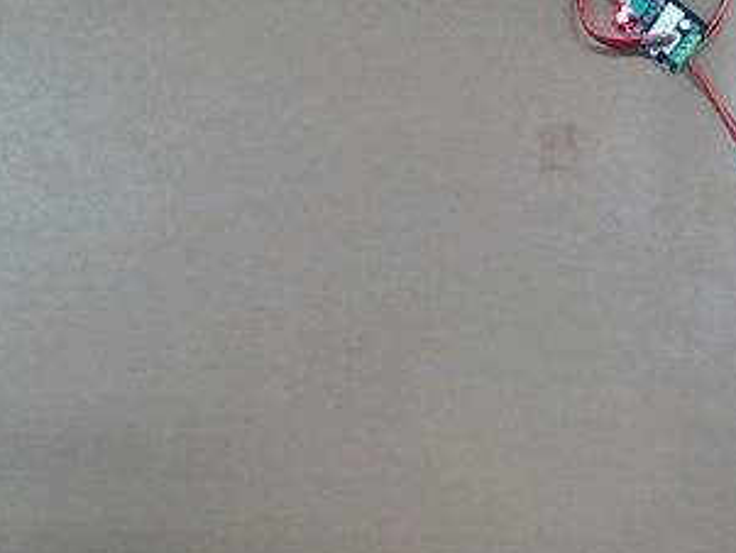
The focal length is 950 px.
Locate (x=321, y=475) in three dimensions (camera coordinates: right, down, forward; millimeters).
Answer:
(-29, 127, 600)

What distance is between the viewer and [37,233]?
62.0 centimetres

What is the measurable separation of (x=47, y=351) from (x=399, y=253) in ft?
0.745

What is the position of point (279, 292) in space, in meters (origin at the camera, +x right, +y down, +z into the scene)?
(-0.053, 0.011, 0.604)

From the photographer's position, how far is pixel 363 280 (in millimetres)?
598

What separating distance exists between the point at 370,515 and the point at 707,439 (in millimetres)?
221

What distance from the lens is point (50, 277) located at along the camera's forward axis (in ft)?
2.032

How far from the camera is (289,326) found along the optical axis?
603 millimetres

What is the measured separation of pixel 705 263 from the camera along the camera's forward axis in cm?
57.4

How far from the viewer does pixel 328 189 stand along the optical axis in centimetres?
60.0

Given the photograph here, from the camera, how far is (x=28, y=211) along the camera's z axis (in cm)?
62.1

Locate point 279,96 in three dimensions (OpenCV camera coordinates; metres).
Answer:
(-0.051, -0.106, 0.604)

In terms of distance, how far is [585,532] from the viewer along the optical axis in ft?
1.905

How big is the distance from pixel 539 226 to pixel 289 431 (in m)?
0.202

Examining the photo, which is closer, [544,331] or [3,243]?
[544,331]

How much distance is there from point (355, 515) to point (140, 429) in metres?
0.145

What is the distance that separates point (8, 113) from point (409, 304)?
0.267m

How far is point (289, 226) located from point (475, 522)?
0.218m

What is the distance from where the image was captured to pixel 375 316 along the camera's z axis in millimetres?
597
